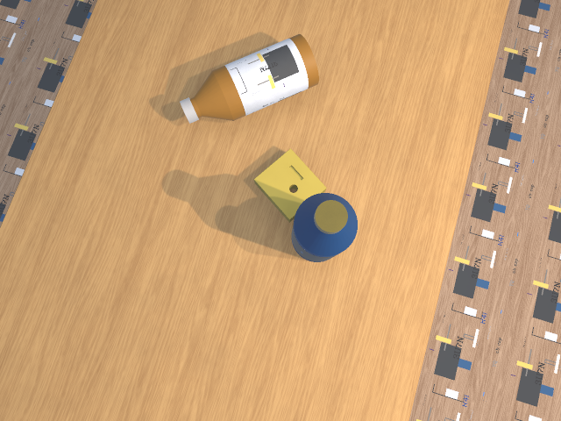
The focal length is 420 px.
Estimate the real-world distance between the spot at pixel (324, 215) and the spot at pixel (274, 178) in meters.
0.165
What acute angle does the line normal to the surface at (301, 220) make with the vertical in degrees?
59
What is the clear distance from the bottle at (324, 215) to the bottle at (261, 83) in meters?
0.146
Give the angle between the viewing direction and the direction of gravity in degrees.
10
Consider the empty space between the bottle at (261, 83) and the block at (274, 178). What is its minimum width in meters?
0.064
